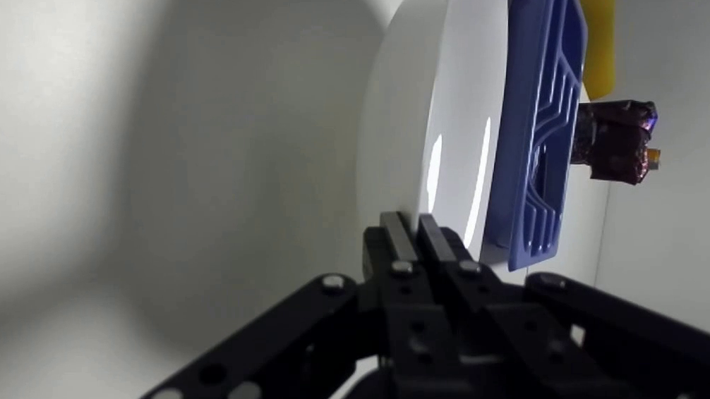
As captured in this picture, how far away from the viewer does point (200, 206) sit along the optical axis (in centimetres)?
19.3

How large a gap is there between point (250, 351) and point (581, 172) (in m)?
1.354

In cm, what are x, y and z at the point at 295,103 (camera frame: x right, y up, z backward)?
(-3.0, 4.8, -23.9)

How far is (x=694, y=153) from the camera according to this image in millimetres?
1737

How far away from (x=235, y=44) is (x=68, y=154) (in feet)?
0.280

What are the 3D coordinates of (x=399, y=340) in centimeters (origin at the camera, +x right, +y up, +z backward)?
(0.8, -2.7, -9.3)

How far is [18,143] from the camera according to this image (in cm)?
13.1

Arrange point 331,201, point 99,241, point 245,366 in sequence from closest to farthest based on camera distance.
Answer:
point 245,366
point 99,241
point 331,201

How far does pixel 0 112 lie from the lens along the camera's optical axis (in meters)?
0.126

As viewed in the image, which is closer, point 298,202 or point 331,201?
point 298,202

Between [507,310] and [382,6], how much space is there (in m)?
0.245

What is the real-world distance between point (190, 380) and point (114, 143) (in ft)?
0.332

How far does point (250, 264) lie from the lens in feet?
0.733

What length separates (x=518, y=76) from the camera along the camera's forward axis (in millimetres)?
519

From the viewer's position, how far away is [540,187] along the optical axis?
0.724 metres

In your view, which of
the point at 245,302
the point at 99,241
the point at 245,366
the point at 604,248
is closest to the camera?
the point at 245,366

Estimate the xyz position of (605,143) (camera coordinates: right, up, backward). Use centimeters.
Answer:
(39.8, 9.0, -80.5)

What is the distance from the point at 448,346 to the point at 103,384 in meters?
0.134

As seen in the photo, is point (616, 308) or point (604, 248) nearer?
point (616, 308)

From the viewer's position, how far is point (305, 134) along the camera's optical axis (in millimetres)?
249

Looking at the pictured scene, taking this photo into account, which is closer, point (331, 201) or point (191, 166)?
point (191, 166)

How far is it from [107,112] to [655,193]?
2.022 m

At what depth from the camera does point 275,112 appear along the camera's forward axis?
22.7 cm
